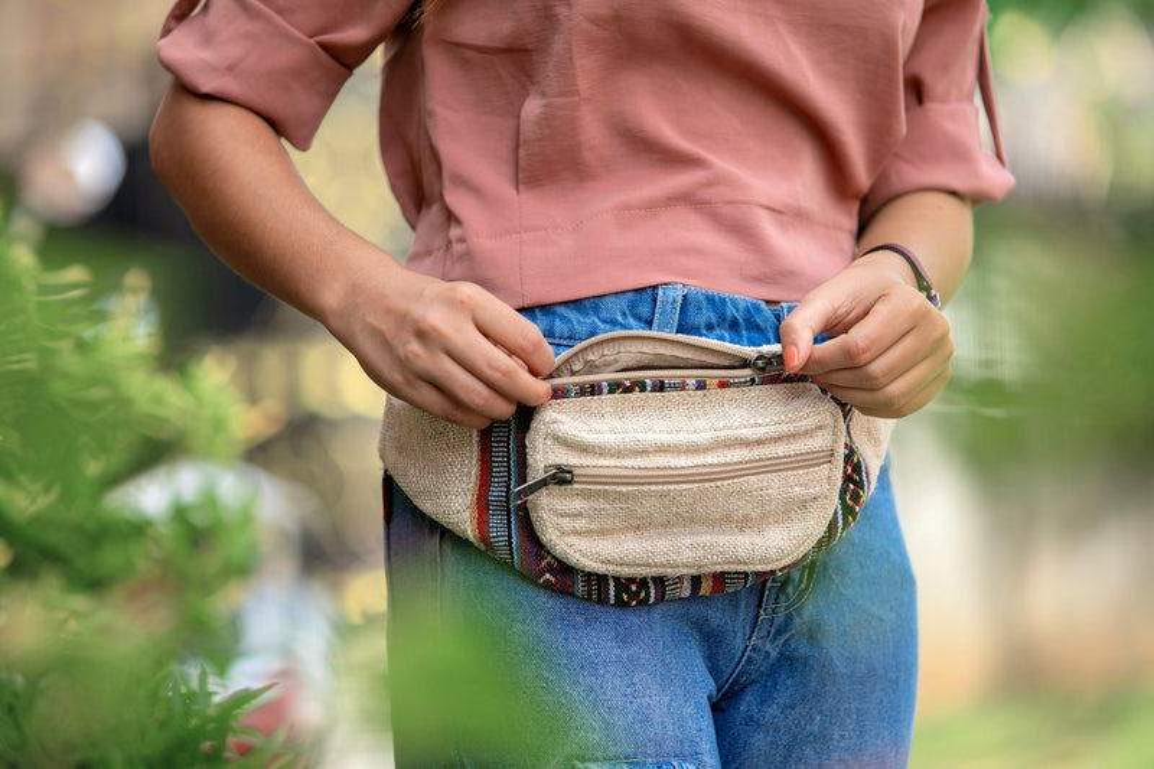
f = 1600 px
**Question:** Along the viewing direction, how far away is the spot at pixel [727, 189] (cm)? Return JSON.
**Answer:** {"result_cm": 107}

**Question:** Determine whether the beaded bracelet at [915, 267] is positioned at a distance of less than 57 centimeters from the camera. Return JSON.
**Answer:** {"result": false}

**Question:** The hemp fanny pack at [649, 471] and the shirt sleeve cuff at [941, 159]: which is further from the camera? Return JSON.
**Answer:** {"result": "shirt sleeve cuff"}

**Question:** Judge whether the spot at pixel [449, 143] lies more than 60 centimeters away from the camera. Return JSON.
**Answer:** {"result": true}

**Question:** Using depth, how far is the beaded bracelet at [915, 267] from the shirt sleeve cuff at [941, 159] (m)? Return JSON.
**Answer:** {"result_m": 0.14}

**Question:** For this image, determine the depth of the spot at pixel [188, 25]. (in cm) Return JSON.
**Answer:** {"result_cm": 109}

